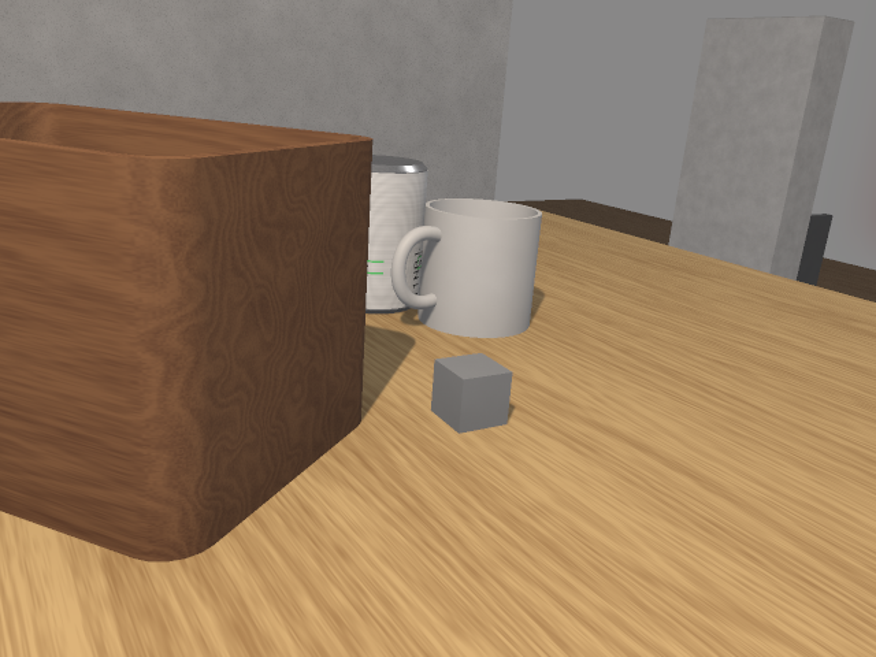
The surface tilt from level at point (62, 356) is 90°.
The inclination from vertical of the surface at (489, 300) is 0°.
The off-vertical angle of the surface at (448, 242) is 1°.
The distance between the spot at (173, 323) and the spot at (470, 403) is 176 mm.
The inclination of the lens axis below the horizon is 18°.
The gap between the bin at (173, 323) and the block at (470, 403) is 39 mm.
